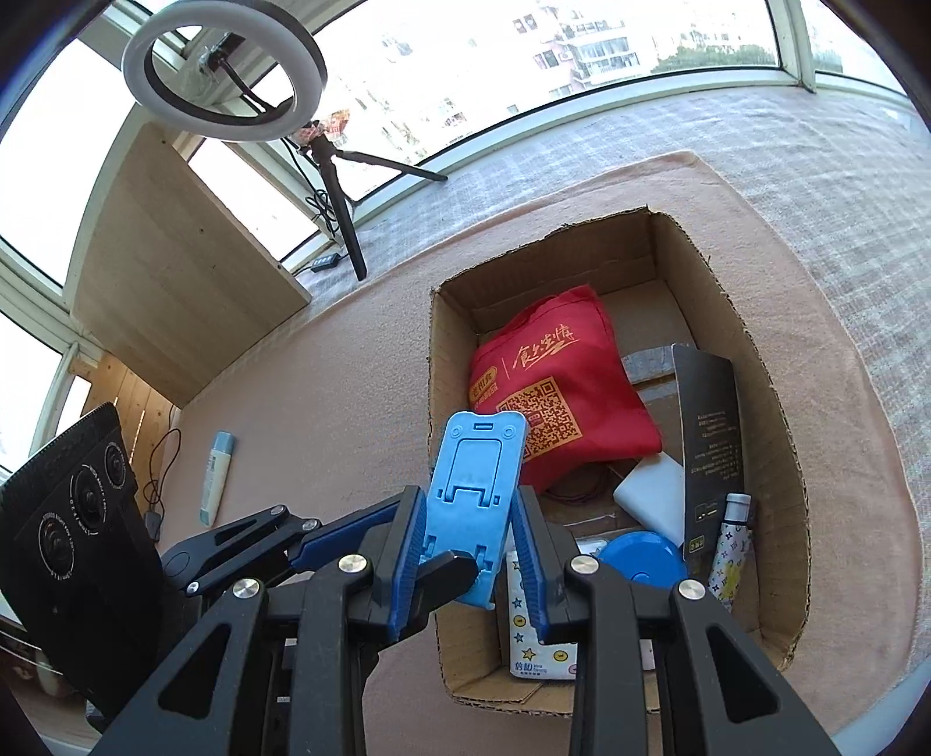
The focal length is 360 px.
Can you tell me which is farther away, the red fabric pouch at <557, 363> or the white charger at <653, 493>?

the red fabric pouch

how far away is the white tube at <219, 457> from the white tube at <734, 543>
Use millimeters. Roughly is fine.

560 millimetres

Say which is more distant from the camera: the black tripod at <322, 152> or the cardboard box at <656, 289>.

the black tripod

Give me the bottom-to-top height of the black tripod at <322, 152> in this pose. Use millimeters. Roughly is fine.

169 millimetres

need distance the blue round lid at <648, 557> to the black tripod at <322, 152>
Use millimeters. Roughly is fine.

496 millimetres

